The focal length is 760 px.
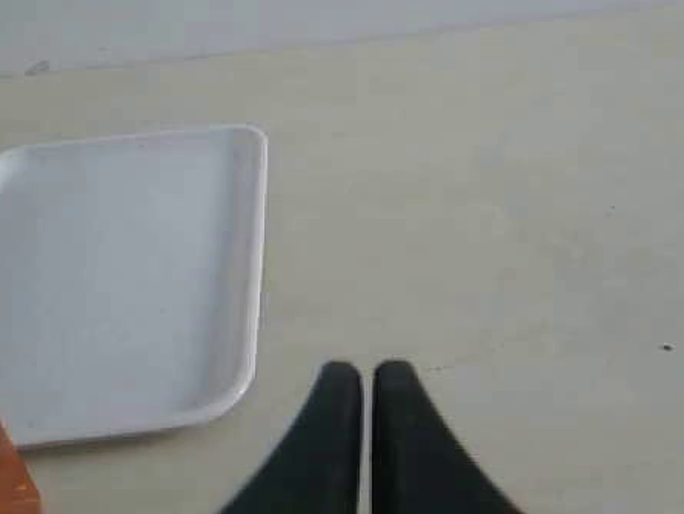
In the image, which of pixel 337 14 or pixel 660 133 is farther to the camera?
pixel 337 14

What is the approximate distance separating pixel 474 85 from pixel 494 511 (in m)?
0.534

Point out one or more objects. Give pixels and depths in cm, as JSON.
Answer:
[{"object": "tray", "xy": [105, 274], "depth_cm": 43.4}]

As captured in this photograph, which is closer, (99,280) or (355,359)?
(355,359)

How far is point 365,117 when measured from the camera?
555 millimetres

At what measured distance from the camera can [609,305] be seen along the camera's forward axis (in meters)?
0.373

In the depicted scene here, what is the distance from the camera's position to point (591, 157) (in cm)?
48.2

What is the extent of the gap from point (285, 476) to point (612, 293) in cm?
32.8

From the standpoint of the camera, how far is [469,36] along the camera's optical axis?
656mm

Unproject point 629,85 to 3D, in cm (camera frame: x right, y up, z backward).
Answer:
(21.6, 12.9, -55.6)

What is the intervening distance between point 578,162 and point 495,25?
236mm

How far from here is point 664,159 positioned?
472mm

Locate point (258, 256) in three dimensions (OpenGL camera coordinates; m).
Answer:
(-0.046, 0.001, -0.421)

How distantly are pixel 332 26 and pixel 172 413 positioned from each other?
413mm

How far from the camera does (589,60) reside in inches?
23.43

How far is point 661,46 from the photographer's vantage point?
603 millimetres

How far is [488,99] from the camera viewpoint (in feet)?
1.834

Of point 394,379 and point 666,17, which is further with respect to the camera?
point 666,17
